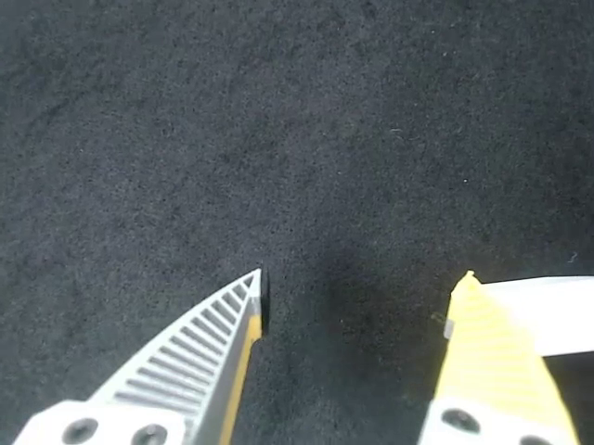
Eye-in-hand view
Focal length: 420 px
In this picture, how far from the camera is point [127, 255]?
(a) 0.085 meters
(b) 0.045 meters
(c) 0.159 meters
c
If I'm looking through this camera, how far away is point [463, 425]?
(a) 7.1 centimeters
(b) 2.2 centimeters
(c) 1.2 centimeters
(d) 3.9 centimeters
a
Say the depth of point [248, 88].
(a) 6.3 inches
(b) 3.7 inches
a
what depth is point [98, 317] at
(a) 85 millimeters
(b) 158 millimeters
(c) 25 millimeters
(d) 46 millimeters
b
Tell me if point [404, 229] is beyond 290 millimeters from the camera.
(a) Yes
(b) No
b
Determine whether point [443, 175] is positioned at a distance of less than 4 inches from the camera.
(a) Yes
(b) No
b
